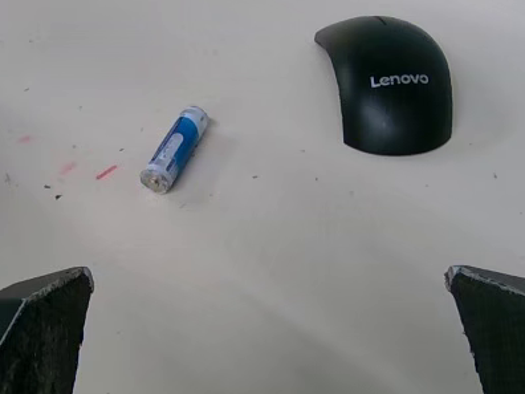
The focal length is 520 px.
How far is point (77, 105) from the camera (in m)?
0.271
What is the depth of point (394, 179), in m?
0.218
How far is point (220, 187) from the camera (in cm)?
22.3
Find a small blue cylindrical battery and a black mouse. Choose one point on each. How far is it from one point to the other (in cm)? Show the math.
Small blue cylindrical battery: at (169, 162), depth ≈ 22.2 cm
Black mouse: at (393, 72), depth ≈ 23.2 cm
Gap in the image plane ≈ 10.8 cm
Depth gap = 23.2 − 22.2 = 1.0 cm
Straight-line distance = √(gap in the image plane² + depth gap²) = √(10.8² + 1.0²) = 10.8 cm
